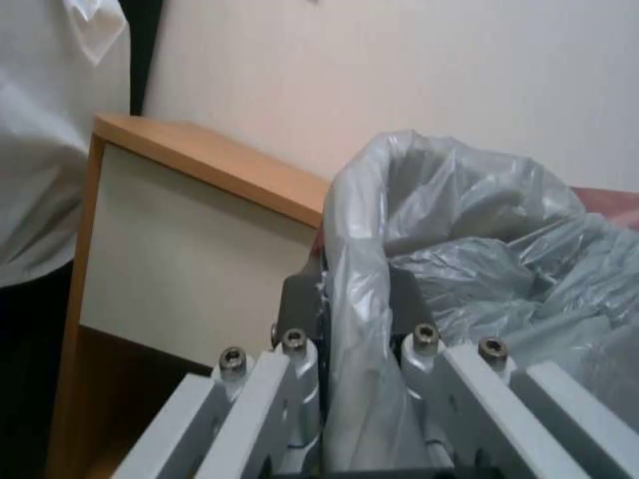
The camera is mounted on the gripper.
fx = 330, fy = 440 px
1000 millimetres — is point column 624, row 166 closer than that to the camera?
yes

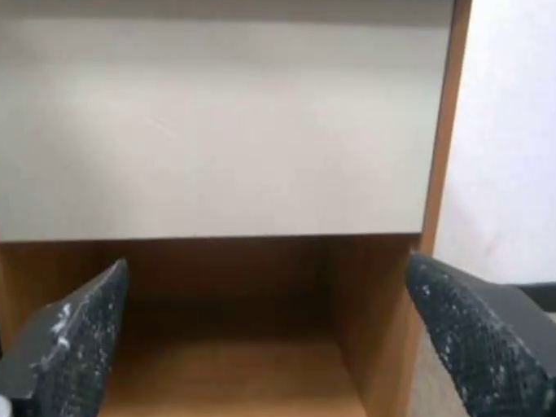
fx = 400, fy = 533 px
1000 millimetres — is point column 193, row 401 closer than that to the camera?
yes

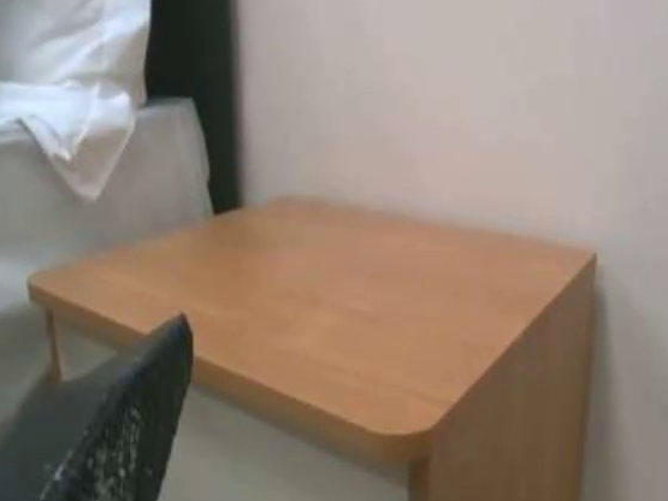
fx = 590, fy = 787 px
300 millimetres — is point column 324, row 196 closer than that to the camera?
no

